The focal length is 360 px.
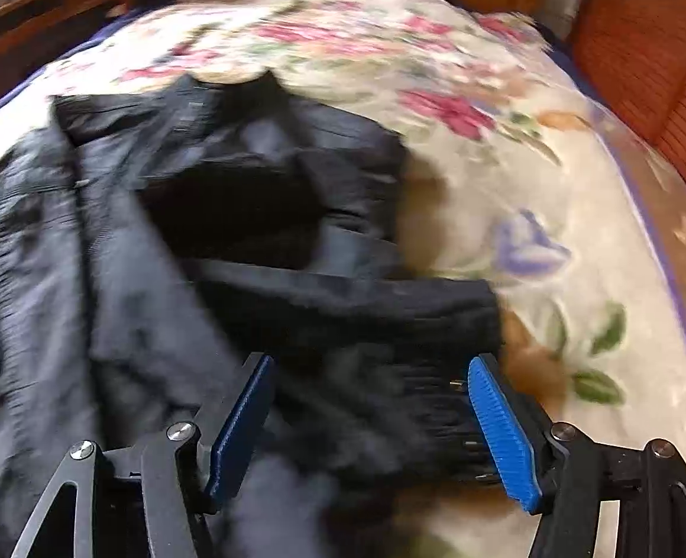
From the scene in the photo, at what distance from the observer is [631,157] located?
34.3 cm

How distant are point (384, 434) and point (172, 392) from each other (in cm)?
11.0

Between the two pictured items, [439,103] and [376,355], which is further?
[439,103]

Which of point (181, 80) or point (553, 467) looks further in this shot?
point (181, 80)

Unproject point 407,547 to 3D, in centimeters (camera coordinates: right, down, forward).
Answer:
(2.9, 13.7, 14.7)

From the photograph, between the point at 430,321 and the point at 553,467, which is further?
the point at 430,321

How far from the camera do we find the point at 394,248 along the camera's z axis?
0.240m

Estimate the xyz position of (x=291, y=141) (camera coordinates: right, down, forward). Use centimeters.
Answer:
(-5.1, -13.0, 32.8)

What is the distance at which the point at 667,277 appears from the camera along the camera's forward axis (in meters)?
0.247

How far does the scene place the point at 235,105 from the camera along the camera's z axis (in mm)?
337

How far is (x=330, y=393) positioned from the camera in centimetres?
17.9

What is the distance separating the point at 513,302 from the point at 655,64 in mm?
858

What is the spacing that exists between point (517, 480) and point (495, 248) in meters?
0.251

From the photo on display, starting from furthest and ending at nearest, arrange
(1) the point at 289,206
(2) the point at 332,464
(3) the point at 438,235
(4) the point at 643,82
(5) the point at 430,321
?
(4) the point at 643,82 → (3) the point at 438,235 → (1) the point at 289,206 → (5) the point at 430,321 → (2) the point at 332,464

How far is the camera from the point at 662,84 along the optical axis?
504 millimetres

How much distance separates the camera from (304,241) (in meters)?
0.247

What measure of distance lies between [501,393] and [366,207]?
7.41 inches

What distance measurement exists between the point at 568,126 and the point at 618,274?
0.828 feet

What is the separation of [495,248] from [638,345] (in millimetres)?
154

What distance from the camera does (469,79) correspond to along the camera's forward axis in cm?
53.9

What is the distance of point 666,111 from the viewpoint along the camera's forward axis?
1.639 ft

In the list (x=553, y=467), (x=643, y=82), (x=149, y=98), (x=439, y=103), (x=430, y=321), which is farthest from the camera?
(x=643, y=82)

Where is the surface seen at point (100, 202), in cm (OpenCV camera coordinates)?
(-22.1, -6.6, 27.3)
